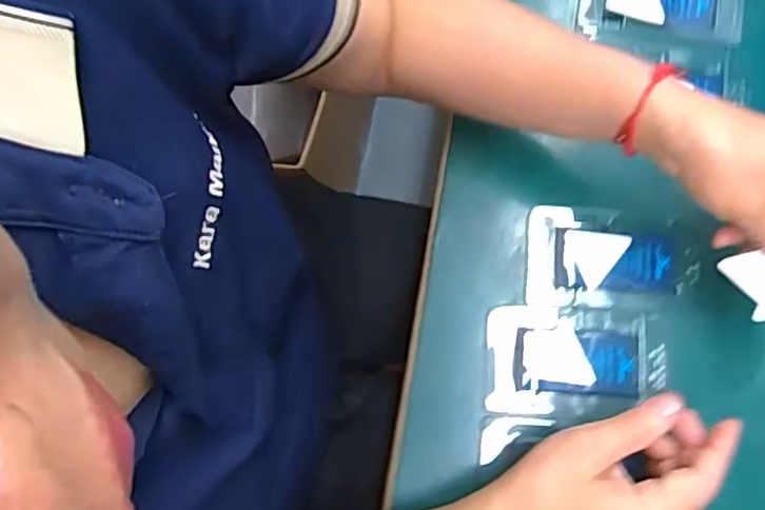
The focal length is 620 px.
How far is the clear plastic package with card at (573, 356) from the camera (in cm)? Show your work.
Opposite edges: (486, 348), (643, 348)
True size ≈ 11.1 cm
Apparent size = 643 - 486 = 157 px
Depth = focal length * true size / apparent size = 620 * 11.1 / 157 = 43.8 cm
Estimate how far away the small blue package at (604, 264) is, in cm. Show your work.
Opposite edges: (525, 275), (683, 283)
True size ≈ 11.5 cm
Apparent size = sqrt((683 - 525)^2 + (283 - 275)^2) = 158 px
Depth = focal length * true size / apparent size = 620 * 11.5 / 158 = 45.1 cm
